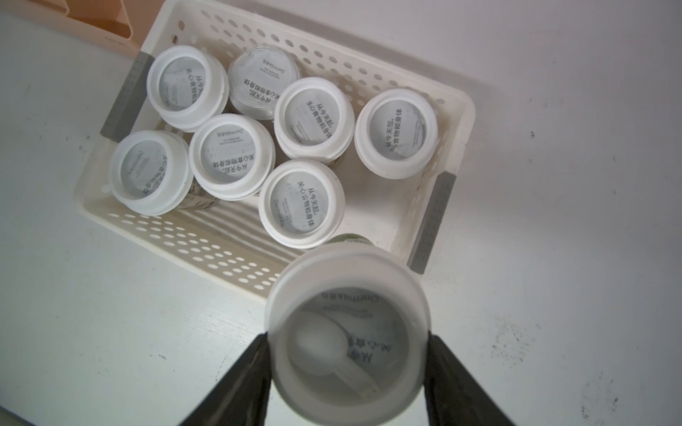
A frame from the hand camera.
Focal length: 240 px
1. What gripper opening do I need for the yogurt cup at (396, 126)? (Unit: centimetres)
6.9 centimetres
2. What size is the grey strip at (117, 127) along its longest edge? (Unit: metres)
0.079 metres
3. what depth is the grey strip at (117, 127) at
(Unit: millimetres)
211 millimetres
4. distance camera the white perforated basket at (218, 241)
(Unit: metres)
0.272 metres
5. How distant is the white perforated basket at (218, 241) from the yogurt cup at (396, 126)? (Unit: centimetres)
22.3 centimetres
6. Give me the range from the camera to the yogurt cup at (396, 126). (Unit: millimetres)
212 millimetres
